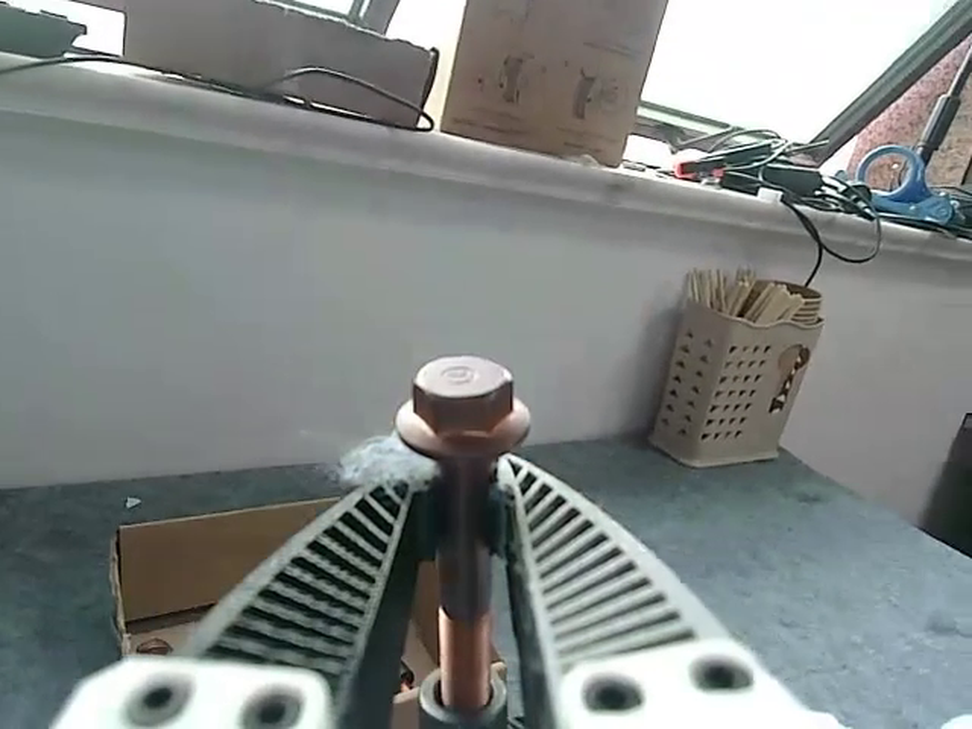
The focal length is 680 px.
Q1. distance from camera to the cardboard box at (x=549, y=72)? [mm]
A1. 553 millimeters.

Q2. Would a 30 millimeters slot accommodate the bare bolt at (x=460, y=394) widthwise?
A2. Yep.

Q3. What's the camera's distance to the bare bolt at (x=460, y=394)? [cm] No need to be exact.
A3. 11 centimeters.

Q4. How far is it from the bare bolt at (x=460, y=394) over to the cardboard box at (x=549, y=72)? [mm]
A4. 507 millimeters.

